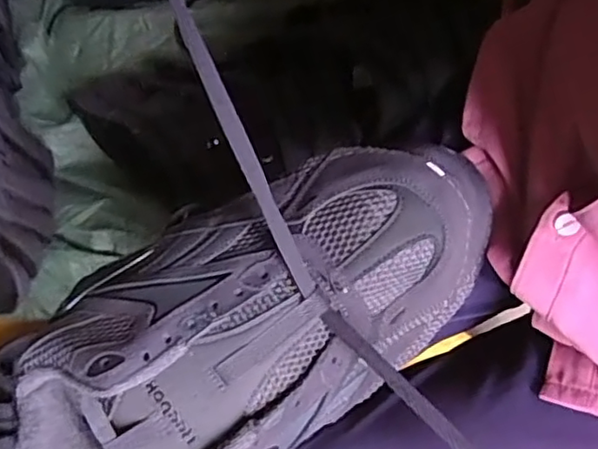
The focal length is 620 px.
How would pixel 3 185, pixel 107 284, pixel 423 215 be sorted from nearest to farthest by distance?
1. pixel 423 215
2. pixel 107 284
3. pixel 3 185

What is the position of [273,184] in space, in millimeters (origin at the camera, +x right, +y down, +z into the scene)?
(-13, -21, 339)

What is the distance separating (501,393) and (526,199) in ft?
0.363

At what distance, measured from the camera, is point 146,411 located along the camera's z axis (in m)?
0.288

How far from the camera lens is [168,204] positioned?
90.3cm

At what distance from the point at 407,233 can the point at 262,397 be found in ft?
0.340

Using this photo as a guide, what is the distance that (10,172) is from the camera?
31.50 inches

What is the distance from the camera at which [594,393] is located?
0.321 meters

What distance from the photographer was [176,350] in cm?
28.5

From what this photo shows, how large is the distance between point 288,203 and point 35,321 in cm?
63.4

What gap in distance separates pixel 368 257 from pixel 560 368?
0.460ft

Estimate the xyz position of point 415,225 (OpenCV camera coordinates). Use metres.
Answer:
(0.057, 0.001, 0.295)

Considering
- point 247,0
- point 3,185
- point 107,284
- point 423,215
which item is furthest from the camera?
point 247,0

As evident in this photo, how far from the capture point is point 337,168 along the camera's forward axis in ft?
1.057

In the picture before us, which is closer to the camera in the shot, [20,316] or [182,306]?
[182,306]

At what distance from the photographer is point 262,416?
0.288m

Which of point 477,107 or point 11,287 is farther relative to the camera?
point 11,287

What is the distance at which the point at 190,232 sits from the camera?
0.338m

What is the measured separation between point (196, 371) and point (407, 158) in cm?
14.8

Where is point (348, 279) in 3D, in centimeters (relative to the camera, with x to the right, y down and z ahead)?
(2.5, 2.7, 29.7)

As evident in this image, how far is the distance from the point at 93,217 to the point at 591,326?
0.702 meters

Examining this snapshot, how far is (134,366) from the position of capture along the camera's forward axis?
281 mm
